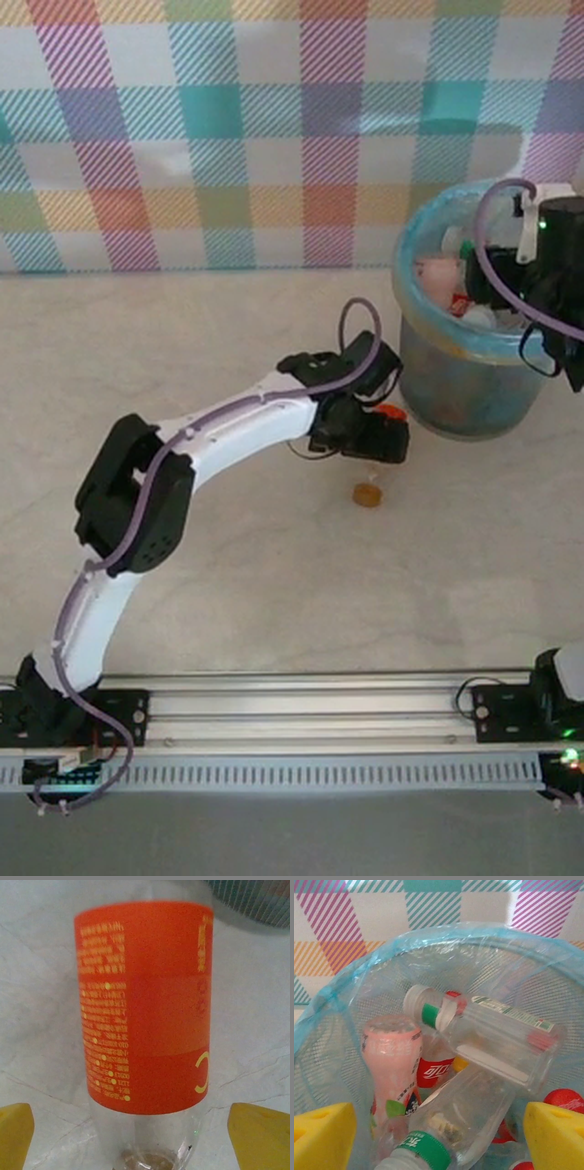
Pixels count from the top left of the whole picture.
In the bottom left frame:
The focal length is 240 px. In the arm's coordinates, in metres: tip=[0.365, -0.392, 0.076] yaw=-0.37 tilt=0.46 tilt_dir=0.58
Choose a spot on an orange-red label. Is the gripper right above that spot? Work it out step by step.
Orange-red label: at (144, 1006)
Going straight down, the gripper lands at: (130, 1115)
Offset right in the picture: about 0.003 m
Offset up in the picture: about 0.043 m
Picture right, in the arm's axes = (cos(yaw), sin(yaw)) = (cos(-0.37), sin(-0.37)) = (0.932, -0.362)
Picture up, in the arm's axes = (-sin(yaw), cos(yaw)) = (0.362, 0.932)
Move = offset right * picture right + offset up * picture up = 0.003 * (0.932, -0.362) + 0.043 * (0.362, 0.932) = (0.018, 0.039) m
Goal = tip + move = (0.365, -0.392) + (0.018, 0.039) = (0.383, -0.353) m
Distance to move = sqrt(0.018^2 + 0.039^2) = 0.043 m
Lined up (within 0.02 m)? 0.043 >= 0.02, so no
